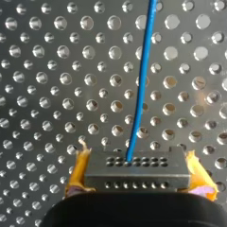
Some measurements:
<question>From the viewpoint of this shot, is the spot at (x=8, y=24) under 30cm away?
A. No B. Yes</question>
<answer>B</answer>
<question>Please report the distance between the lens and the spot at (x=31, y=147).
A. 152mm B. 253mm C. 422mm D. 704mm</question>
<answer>B</answer>
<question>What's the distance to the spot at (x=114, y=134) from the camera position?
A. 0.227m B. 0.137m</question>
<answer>A</answer>
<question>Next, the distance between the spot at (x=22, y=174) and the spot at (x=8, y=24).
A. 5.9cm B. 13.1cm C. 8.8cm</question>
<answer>B</answer>
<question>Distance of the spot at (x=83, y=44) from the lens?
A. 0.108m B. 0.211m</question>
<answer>B</answer>
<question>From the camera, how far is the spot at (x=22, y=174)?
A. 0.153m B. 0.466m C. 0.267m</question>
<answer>C</answer>
